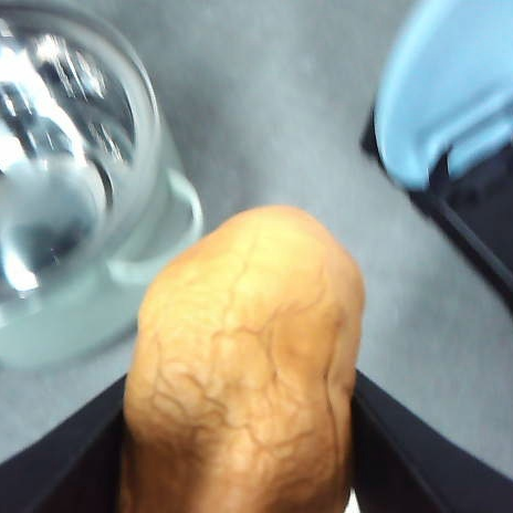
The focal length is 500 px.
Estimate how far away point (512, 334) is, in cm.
38.5
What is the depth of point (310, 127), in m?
0.457
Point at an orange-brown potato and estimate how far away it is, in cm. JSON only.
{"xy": [241, 380], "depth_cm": 8.7}
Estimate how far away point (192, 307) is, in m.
0.092
